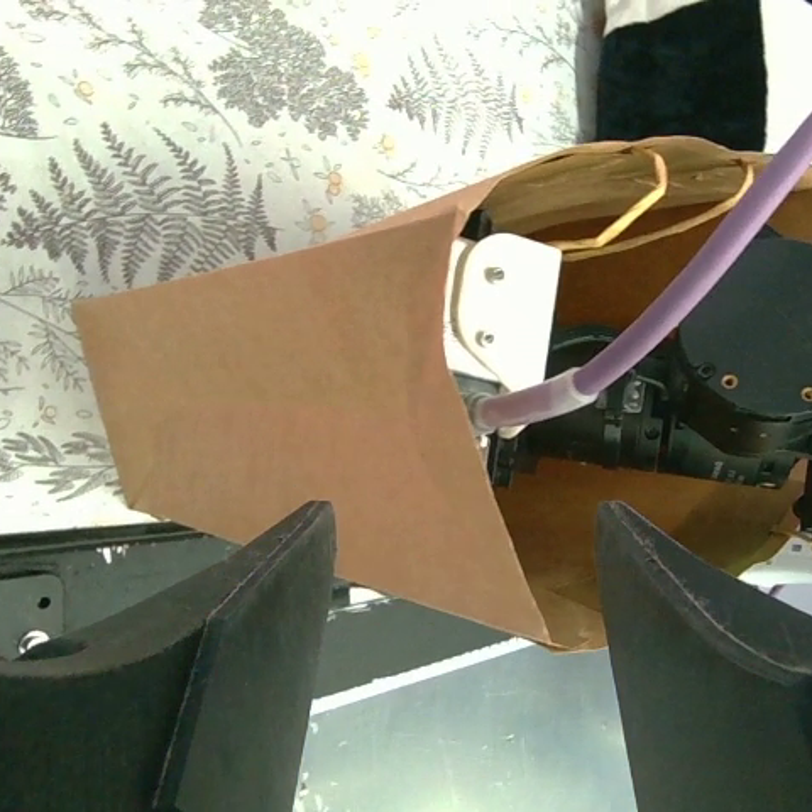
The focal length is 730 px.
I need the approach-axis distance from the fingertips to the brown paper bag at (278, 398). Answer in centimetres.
8.7 centimetres.

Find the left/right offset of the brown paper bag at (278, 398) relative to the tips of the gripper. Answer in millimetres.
Probably 68 millimetres to the left.

